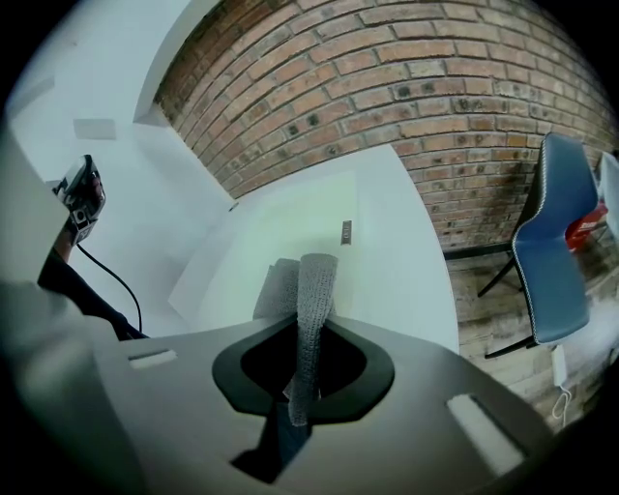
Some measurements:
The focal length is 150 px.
> Find the distance between point column 249, row 126 and the camera. [millimetres] Digits only.
437
> depth of point column 194, row 222
[millimetres] Digits only.
606
> Estimate depth: point column 325, row 308. [millimetres] Digits only.
93
> Find the distance between point column 438, row 301 and the camera. [millimetres] Digits only.
121
